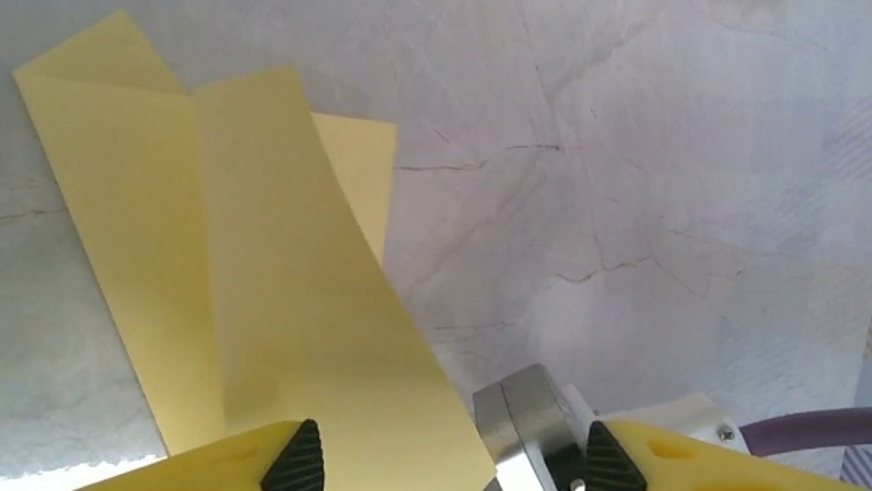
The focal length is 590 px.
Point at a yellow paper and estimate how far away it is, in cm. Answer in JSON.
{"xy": [321, 342], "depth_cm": 15.0}
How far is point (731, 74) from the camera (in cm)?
28.2
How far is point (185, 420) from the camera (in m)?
0.132
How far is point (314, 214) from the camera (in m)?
0.145
